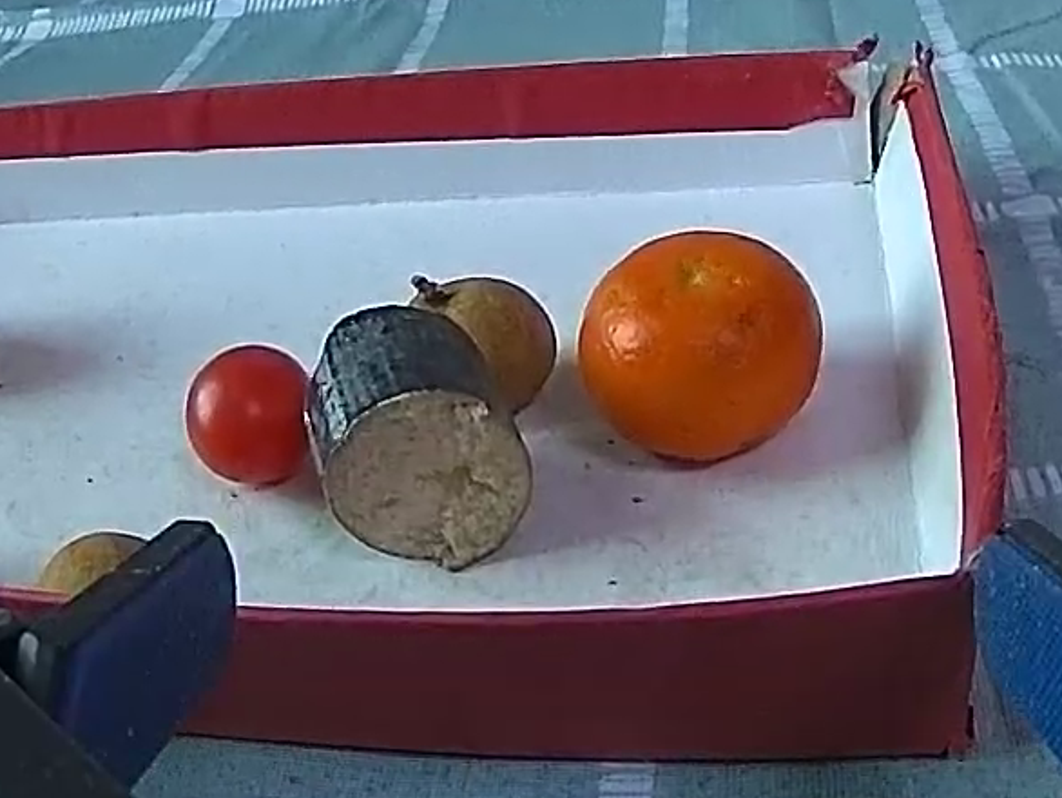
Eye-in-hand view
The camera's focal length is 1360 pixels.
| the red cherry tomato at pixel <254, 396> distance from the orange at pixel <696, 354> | 0.08 m |
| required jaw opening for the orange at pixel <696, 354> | 0.04 m |
